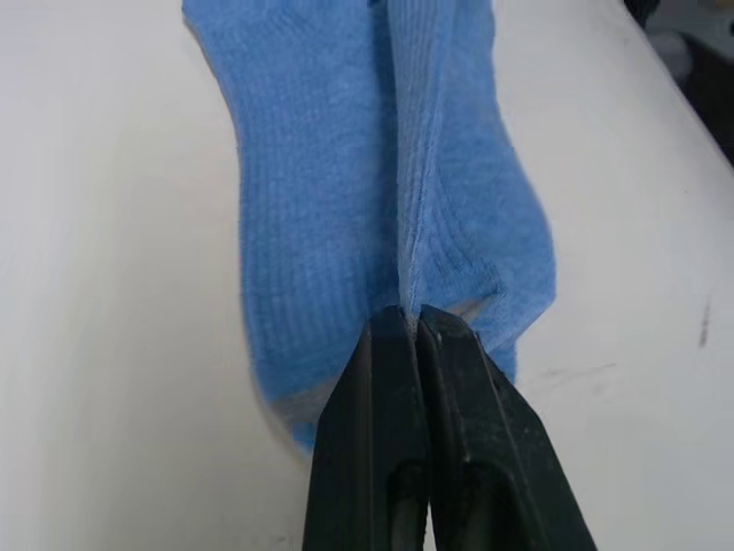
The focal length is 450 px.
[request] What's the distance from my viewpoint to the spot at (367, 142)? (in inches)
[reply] 6.2 inches
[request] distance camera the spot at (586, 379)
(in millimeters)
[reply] 138 millimeters
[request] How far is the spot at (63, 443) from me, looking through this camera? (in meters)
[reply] 0.127 meters
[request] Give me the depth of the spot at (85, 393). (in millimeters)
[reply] 132 millimeters
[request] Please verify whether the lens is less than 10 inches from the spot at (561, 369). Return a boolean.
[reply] True
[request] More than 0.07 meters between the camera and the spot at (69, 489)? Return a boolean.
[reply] True
